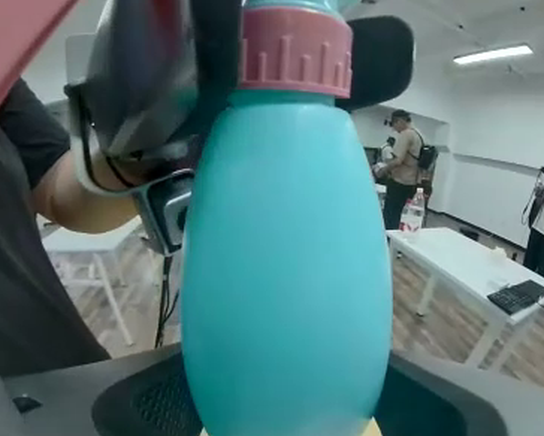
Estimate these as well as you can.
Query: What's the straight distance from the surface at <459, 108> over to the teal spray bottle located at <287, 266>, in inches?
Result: About 256.3 in.
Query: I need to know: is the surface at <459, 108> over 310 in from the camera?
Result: No.
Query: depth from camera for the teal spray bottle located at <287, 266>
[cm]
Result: About 7.7 cm.
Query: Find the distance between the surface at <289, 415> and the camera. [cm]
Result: About 8.7 cm.
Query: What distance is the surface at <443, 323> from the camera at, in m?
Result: About 1.551 m.
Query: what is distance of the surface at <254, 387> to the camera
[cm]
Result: About 7.9 cm.
